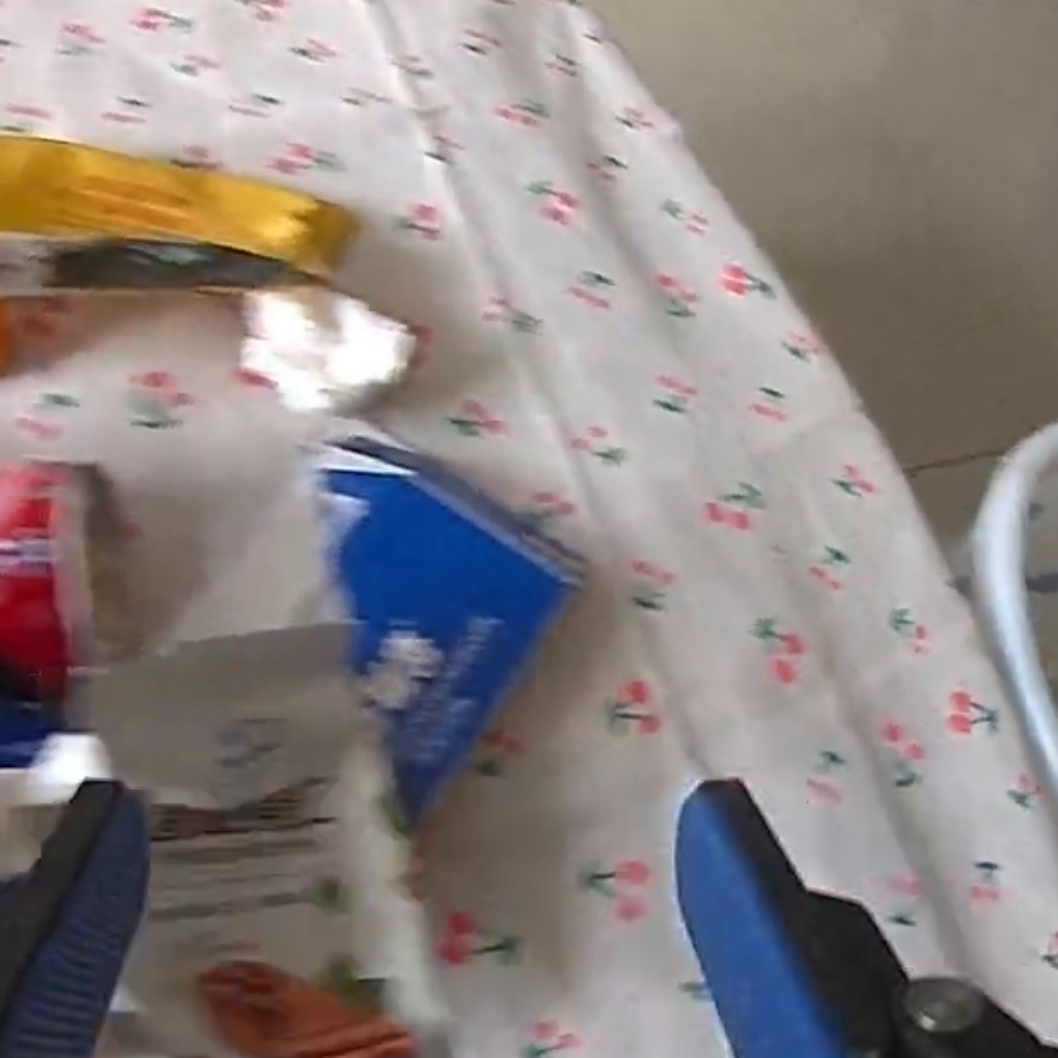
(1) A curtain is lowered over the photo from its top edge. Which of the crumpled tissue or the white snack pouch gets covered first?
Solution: the crumpled tissue
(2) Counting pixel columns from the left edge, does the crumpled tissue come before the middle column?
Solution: yes
